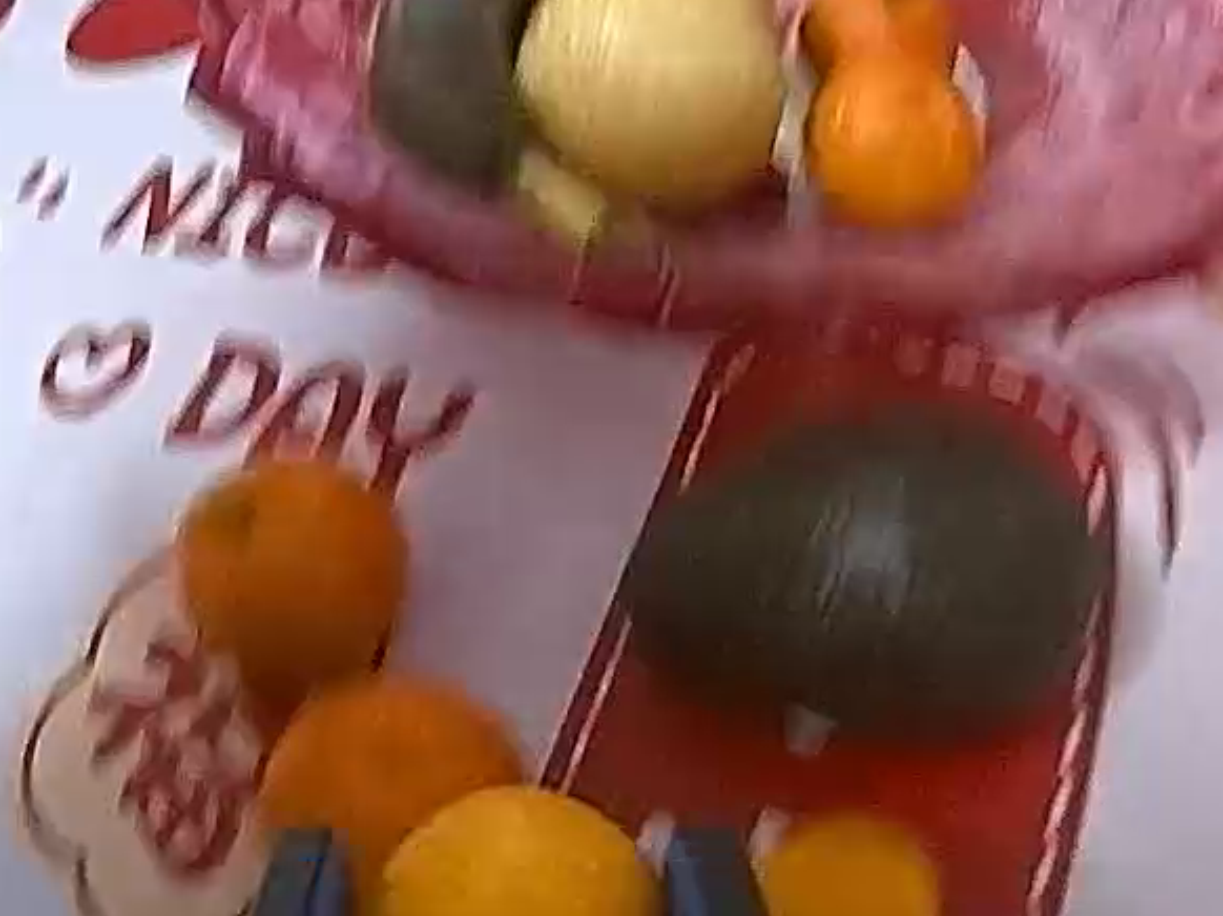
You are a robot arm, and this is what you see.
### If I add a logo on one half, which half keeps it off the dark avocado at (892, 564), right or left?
Left.

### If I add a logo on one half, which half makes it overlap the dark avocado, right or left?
Right.

